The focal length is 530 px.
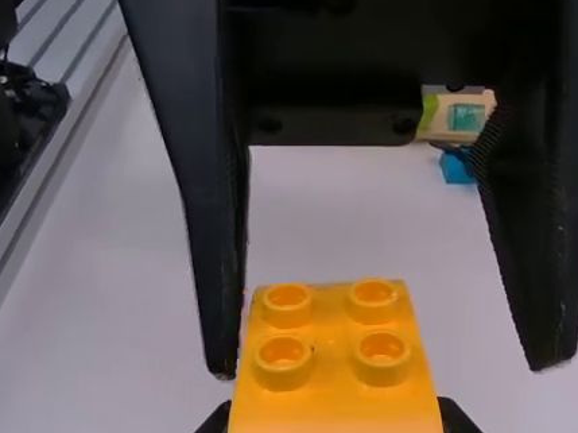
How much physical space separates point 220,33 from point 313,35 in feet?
0.107

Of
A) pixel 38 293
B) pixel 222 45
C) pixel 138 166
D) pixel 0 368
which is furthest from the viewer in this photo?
pixel 138 166

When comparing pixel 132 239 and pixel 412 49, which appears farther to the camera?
pixel 132 239

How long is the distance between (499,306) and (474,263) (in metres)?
0.043

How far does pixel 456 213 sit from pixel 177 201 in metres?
0.238

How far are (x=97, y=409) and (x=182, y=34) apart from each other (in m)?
0.289

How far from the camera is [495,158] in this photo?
0.140 m

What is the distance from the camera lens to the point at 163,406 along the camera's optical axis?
327mm

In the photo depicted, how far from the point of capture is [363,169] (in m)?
0.487

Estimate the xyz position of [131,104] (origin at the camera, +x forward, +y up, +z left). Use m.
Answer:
(0.559, 0.114, 0.160)

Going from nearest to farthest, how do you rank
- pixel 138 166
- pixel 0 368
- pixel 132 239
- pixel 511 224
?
1. pixel 511 224
2. pixel 0 368
3. pixel 132 239
4. pixel 138 166

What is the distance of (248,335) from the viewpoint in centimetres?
9.8

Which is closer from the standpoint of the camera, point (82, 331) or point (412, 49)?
point (412, 49)

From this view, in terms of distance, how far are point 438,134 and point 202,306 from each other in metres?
0.453

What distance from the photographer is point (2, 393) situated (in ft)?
1.102

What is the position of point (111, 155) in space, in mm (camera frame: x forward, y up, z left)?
(500, 55, 161)

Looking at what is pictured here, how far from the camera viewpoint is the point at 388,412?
0.251 ft

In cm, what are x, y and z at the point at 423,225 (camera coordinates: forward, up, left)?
(43.6, -0.8, -11.3)

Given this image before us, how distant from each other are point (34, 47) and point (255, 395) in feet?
1.921

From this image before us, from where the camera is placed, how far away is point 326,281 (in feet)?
1.291

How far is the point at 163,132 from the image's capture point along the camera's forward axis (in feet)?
0.329

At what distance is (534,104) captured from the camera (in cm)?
11.9
